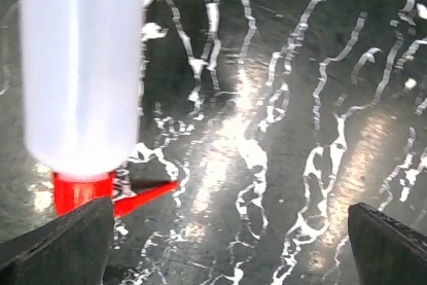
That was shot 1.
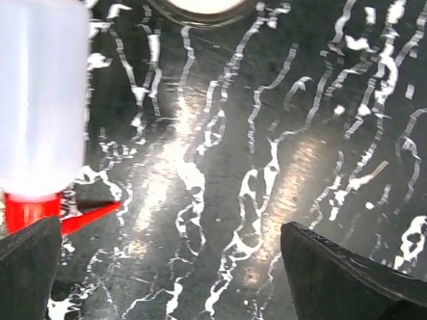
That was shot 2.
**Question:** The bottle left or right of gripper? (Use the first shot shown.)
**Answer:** Left

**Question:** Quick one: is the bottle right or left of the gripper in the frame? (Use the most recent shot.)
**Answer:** Left

